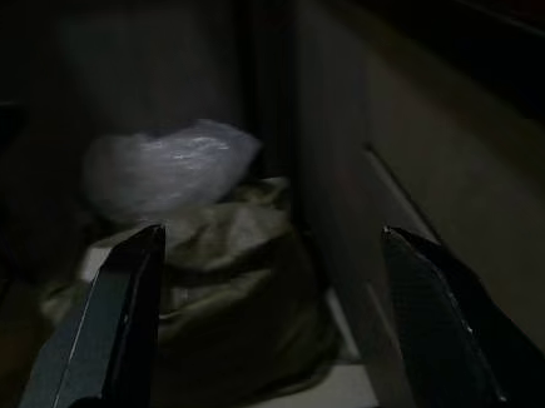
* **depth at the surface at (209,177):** 1.004m
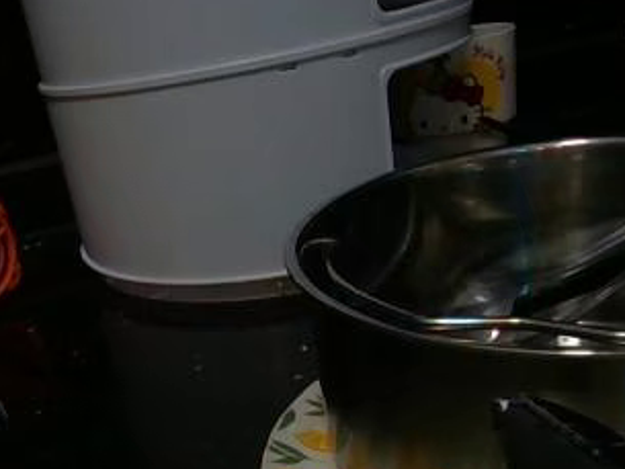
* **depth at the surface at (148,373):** 0.345m
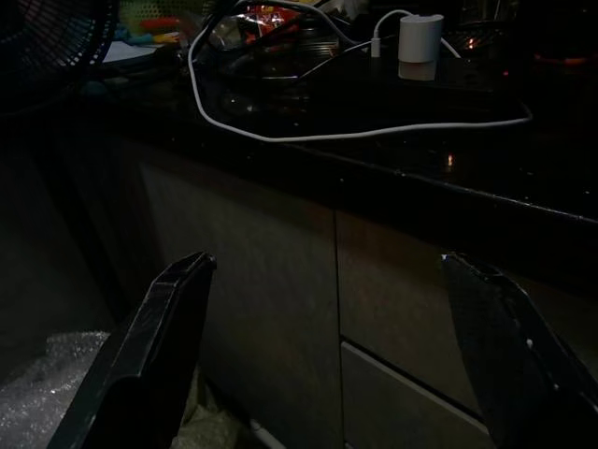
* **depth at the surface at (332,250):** 0.381m
